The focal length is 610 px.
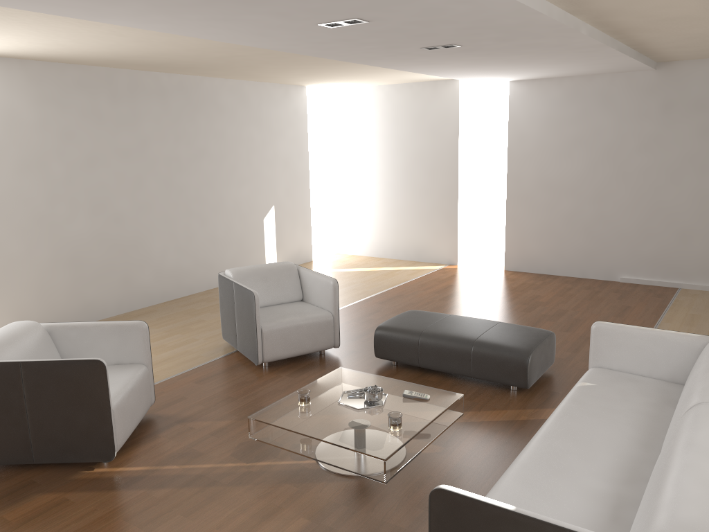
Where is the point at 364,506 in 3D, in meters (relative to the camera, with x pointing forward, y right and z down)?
(3.07, 0.05, 1.20)

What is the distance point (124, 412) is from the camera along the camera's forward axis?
3617mm

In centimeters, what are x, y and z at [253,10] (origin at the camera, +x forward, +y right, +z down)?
(339, -56, -141)

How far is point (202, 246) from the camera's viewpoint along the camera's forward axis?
299 inches

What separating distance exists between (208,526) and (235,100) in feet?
19.6

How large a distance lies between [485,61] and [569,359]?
2.89 metres

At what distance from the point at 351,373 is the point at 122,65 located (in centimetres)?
417

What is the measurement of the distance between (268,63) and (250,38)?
207 cm

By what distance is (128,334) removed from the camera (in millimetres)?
4047

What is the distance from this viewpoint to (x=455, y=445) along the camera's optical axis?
3.67m

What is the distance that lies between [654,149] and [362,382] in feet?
17.1

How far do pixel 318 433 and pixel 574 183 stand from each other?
18.9ft

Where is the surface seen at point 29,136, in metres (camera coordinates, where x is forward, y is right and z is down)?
(5.70, -3.02, -1.21)

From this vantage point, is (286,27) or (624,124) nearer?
(286,27)

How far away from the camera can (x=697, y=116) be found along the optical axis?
22.5 ft

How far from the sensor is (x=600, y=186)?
7.58 metres

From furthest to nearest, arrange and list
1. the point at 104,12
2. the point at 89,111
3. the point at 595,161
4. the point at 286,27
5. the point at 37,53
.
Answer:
the point at 595,161 → the point at 89,111 → the point at 37,53 → the point at 286,27 → the point at 104,12

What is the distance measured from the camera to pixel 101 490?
3.28 metres

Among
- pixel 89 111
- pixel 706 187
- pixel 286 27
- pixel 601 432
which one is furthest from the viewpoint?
pixel 706 187

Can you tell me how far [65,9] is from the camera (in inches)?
128

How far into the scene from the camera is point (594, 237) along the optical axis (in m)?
7.73

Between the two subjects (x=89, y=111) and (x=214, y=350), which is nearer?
(x=214, y=350)
